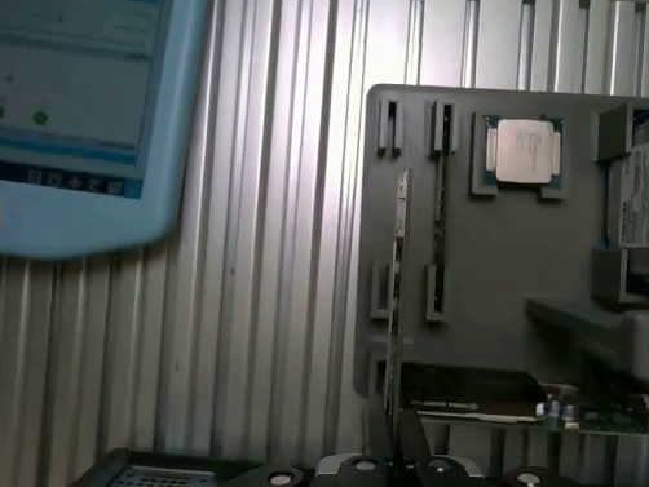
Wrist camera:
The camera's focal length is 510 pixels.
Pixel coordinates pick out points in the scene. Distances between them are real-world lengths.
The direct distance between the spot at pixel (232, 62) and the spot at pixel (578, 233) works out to 271 mm.
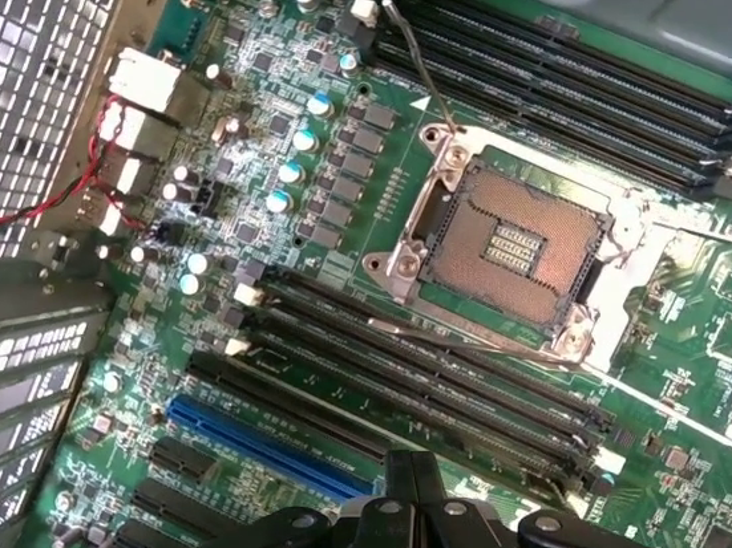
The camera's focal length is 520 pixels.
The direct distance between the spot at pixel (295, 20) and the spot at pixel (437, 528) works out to 193 mm.
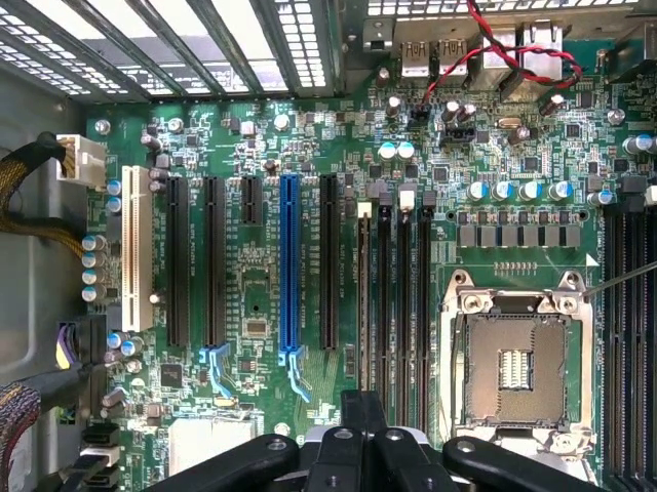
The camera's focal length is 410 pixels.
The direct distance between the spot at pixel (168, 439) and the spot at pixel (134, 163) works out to 150 mm.
